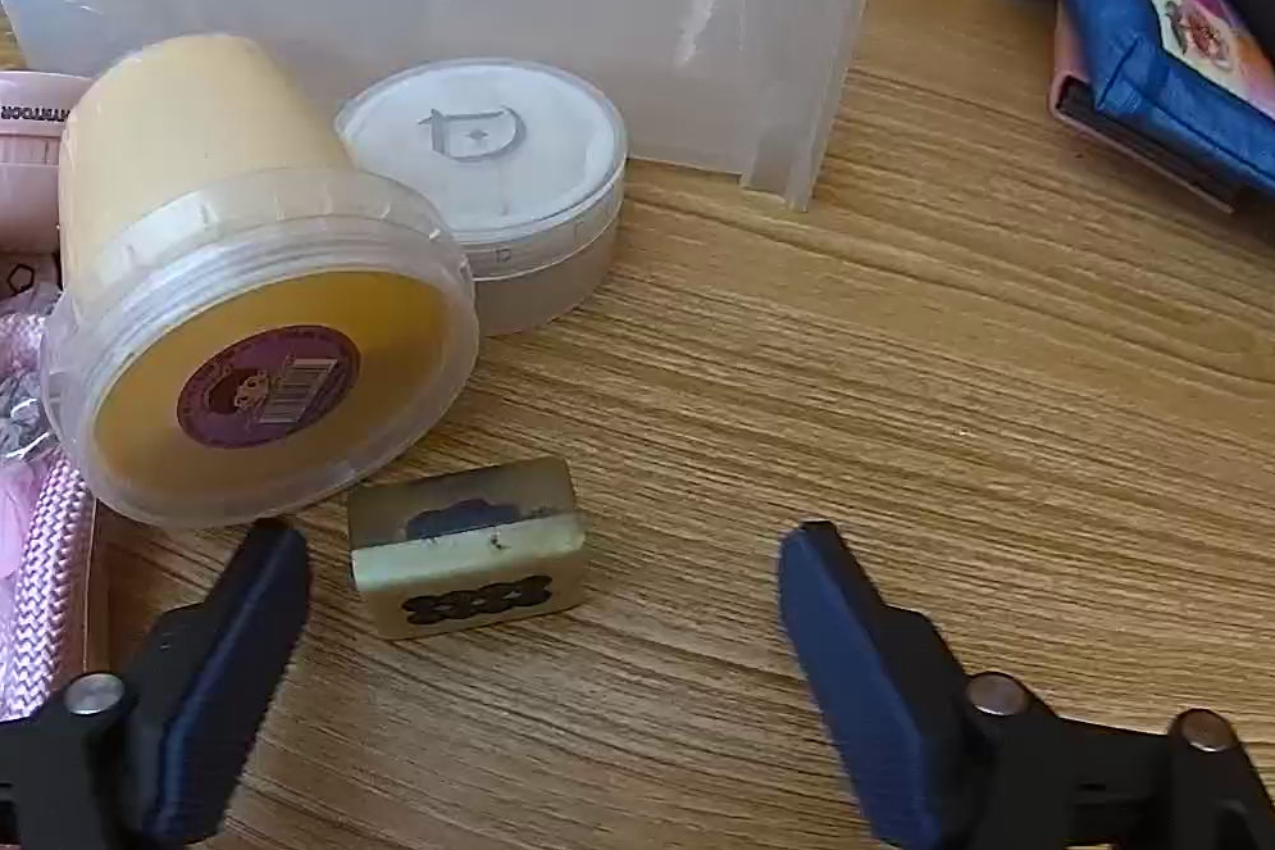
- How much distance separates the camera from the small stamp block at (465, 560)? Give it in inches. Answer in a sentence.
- The small stamp block at (465, 560) is at a depth of 4.3 inches.
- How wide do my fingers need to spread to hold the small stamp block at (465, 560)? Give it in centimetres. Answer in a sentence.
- A grasp on the small stamp block at (465, 560) requires a jaw opening of about 3.5 centimetres.
